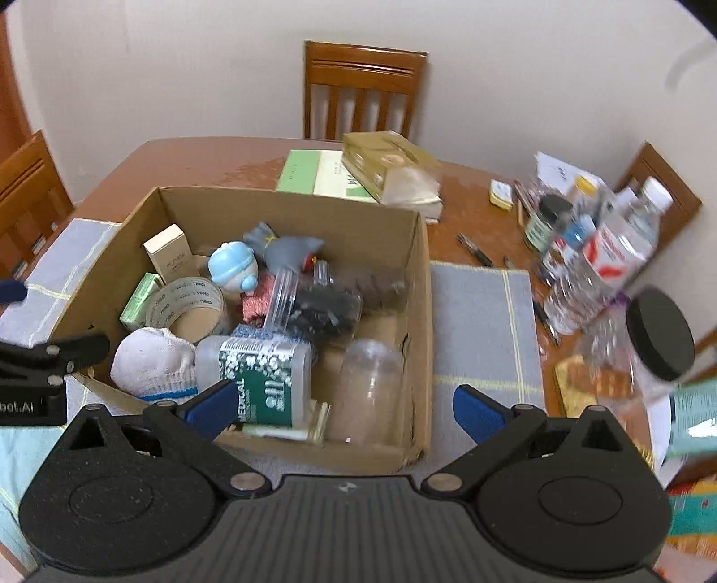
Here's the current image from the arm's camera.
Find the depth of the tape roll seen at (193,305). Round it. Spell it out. thirteen inches
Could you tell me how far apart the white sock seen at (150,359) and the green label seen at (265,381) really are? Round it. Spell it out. three inches
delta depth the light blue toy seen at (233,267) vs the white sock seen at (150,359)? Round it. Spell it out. three inches
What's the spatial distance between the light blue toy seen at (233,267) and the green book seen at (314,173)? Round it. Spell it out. ten inches
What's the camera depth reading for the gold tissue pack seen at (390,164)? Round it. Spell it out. fifteen inches
